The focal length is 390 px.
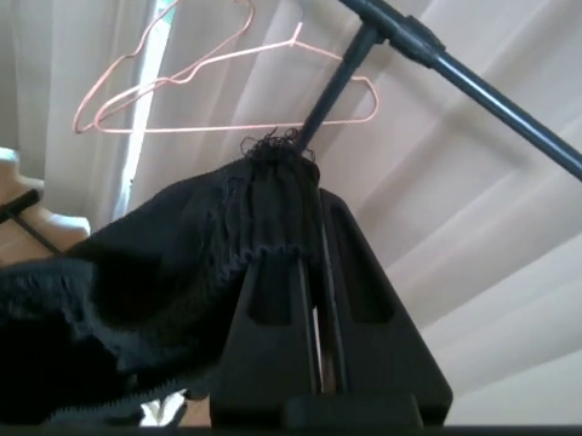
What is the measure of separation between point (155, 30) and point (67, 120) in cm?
46.0

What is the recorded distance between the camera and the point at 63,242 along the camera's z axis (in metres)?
1.300

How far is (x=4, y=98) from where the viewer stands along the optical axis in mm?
1227

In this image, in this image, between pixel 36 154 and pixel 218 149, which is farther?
pixel 36 154

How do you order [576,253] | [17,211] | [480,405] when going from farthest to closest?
[17,211] > [480,405] > [576,253]

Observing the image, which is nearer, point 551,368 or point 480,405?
point 551,368

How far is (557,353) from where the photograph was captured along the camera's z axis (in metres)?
0.757

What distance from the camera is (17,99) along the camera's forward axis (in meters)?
1.161

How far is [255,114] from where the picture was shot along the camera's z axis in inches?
30.60

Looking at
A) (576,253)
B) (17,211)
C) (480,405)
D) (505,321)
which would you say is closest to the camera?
(576,253)

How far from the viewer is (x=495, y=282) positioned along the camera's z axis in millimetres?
729

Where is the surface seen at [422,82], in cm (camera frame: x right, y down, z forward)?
(20.9, -21.6, 63.4)

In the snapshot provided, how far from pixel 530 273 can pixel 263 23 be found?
62.1cm

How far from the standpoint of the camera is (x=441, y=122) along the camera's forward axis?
666mm

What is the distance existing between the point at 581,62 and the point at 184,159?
79.5cm

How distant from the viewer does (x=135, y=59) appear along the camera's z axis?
834mm

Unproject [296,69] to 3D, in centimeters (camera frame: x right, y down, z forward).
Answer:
(0.9, -26.5, 69.9)

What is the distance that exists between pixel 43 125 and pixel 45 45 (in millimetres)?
302

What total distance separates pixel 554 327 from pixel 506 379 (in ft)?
0.642

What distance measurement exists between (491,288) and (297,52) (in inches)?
21.90

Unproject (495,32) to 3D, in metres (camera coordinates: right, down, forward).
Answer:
(0.285, -0.261, 0.557)

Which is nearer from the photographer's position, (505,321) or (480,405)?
(505,321)

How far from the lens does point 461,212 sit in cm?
67.6
